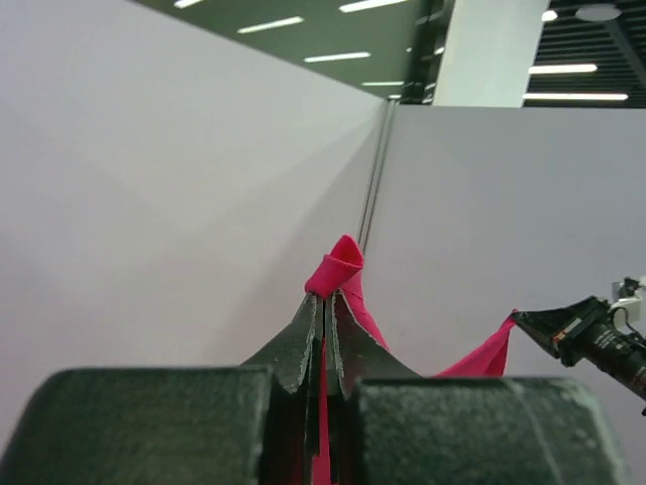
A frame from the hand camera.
What's the depth to the spot at pixel (301, 160)?
[1] 3.35 metres [2] 1.02 metres [3] 1.84 metres [4] 6.07 metres
Answer:
2
Would you say the spot at pixel (389, 148) or the spot at pixel (90, 243) is farther from the camera?
[1] the spot at pixel (90, 243) [2] the spot at pixel (389, 148)
Answer:
2
Guess how far the spot at pixel (488, 124) is from the lens.
[1] 0.66 metres [2] 1.48 metres [3] 0.99 metres [4] 2.21 metres
Answer:
3
